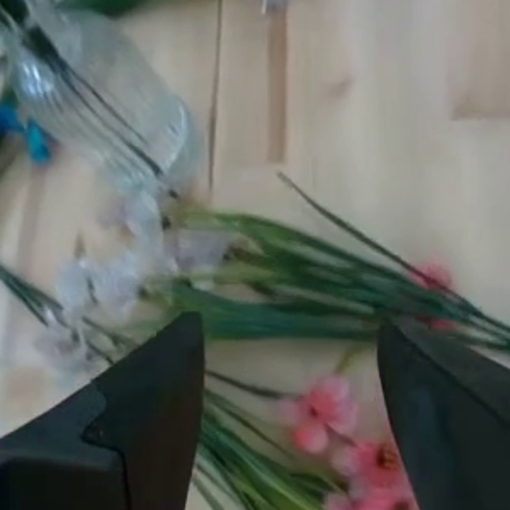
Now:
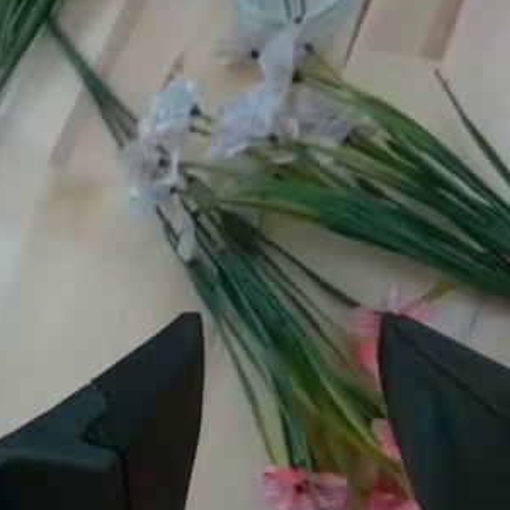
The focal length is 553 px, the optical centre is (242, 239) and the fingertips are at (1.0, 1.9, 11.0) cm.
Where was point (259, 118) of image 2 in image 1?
[129, 276]
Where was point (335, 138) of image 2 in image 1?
[211, 262]
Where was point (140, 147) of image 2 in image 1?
[50, 330]
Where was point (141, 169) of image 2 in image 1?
[57, 348]
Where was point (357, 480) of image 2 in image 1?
out of view
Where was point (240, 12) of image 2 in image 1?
[113, 184]
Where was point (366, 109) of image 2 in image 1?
[232, 227]
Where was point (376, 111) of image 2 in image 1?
[241, 225]
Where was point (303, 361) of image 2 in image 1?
[246, 467]
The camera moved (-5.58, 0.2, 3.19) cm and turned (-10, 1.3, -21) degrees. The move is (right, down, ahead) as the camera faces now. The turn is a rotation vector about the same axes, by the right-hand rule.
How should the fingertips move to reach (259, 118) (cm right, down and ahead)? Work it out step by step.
In image 1: (129, 276)
Lens distortion: small
Corrected for the turn = (129, 276) rotated by (10, -1.3, 21) degrees = (127, 135)
Parallax in x = 127 - 259 = -132 px
Pixels from centre = 127 - 242 = -115 px
Depth = (focal length * move right - pixels from centre * move ahead) / parallax = (553 * (-5.58) - (-115) * 3.19) / (-132) = (-3085.74 - (-366.85)) / (-132) = -2718.89 / (-132) = 20.6 cm
Right of the camera = (x - centre x) * depth / focal length = (259 - 242) * 20.6 / 553 = 0.6 cm
Down from the camera = (y - centre y) * depth / focal length = (118 - 239) * 20.6 / 553 = -4.5 cm
Offset = (right, down, depth) - fingertips = (0.6, -4.5, 20.6) - (1.0, 1.9, 11.0) = (-0.4, -6.4, 9.6) cm
Is that point where the fingertips would close? no
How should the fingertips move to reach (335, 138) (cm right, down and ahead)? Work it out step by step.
In image 1: (211, 262)
Lens distortion: small
Corrected for the turn = (211, 262) rotated by (10, -1.3, 21) degrees = (210, 152)
Parallax in x = 210 - 335 = -125 px
Pixels from centre = 210 - 242 = -32 px
Depth = (focal length * move right - pixels from centre * move ahead) / parallax = (553 * (-5.58) - (-32) * 3.19) / (-125) = (-3085.74 - (-102.08)) / (-125) = -2983.66 / (-125) = 23.9 cm
Right of the camera = (x - centre x) * depth / focal length = (335 - 242) * 23.9 / 553 = 4.0 cm
Down from the camera = (y - centre y) * depth / focal length = (138 - 239) * 23.9 / 553 = -4.4 cm
Offset = (right, down, depth) - fingertips = (4.0, -4.4, 23.9) - (1.0, 1.9, 11.0) = (3.0, -6.3, 12.9) cm
Is that point where the fingertips would close? no
